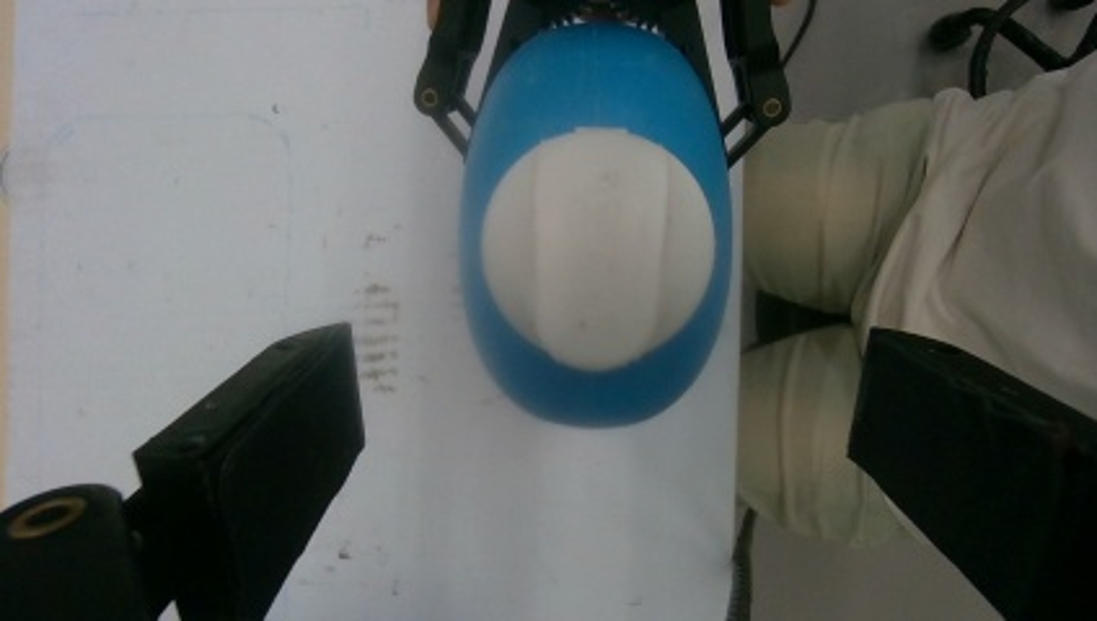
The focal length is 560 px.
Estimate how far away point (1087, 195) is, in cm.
34.4
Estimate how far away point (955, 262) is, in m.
0.411
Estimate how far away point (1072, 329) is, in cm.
34.6
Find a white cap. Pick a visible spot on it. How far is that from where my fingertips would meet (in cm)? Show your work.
Where the fingertips would meet: pixel (599, 344), depth ≈ 11.2 cm
White cap: pixel (596, 254), depth ≈ 7.7 cm
Forward = object depth − fingertip depth = 7.7 − 11.2 = -3.5 cm
Right of the fingertips ≈ -0.4 cm
Down from the fingertips ≈ -1.4 cm
Straight-line distance = √(forward² + right² + down²) = √((-3.5)² + (-0.4)² + (-1.4)²) = 3.8 cm
